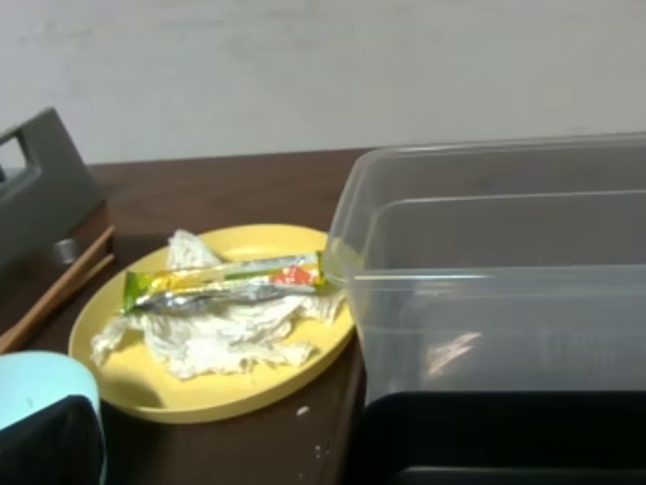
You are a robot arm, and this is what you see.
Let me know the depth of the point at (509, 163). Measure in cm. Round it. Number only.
34

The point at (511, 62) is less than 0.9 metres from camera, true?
Yes.

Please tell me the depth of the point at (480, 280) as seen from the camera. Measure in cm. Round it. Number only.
23

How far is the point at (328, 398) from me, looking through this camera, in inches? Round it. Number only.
13

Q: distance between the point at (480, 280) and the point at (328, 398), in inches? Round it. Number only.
5

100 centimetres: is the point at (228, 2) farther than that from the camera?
No.

